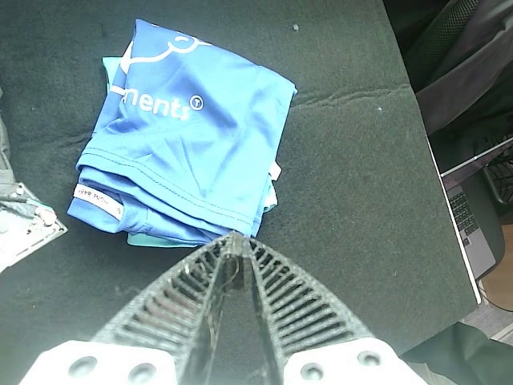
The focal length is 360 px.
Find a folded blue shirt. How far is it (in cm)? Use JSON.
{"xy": [193, 135], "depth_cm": 32.4}
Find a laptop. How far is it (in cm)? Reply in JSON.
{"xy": [470, 216], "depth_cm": 92.8}
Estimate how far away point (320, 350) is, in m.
0.08
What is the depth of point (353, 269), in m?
0.41
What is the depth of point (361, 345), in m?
0.08
